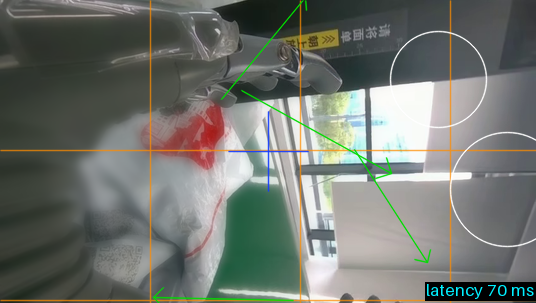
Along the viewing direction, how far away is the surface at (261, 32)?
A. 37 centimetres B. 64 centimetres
A. 37 centimetres

